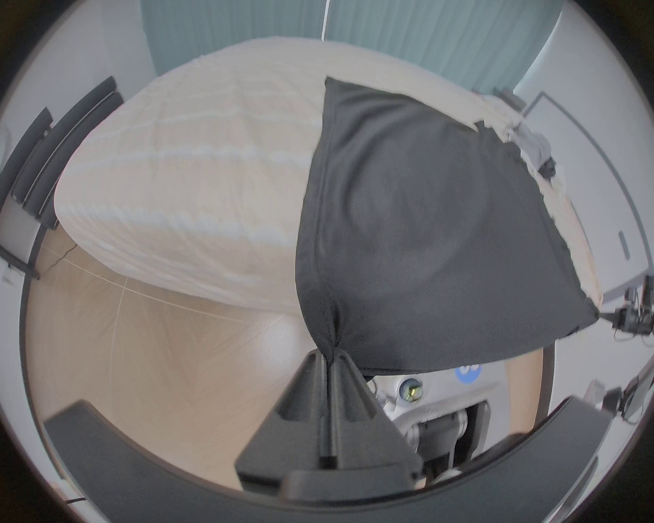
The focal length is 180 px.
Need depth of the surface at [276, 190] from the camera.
About 13.7 cm from the camera.
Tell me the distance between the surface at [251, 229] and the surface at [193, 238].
Roughly 6.3 cm in a straight line.
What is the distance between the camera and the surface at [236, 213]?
Approximately 13.2 cm.
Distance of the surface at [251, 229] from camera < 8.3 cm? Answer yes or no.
No.
